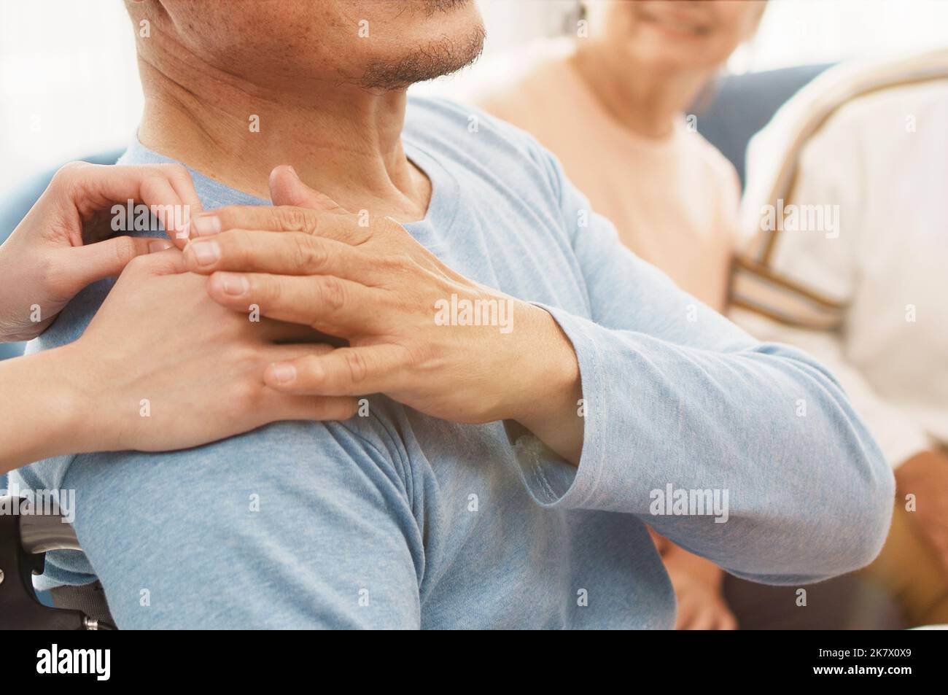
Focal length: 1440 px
The camera sees the man's blue t-shirt at a depth of 68.9 cm.
